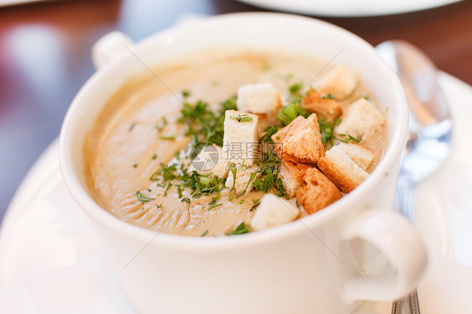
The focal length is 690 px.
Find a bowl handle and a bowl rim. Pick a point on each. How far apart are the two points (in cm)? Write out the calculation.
Bowl handle: pixel (393, 249), depth ≈ 19.4 cm
Bowl rim: pixel (248, 237), depth ≈ 19.9 cm
Difference across the image ≈ 4.1 cm
Depth difference = 19.9 − 19.4 = 0.5 cm
Total distance = √(difference across the image² + depth difference²) = √(4.1² + 0.5²) = 4.1 cm
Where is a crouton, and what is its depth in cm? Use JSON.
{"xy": [346, 165], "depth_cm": 22.5}
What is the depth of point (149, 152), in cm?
27.5
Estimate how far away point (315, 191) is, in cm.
22.1
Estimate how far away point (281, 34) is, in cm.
31.5
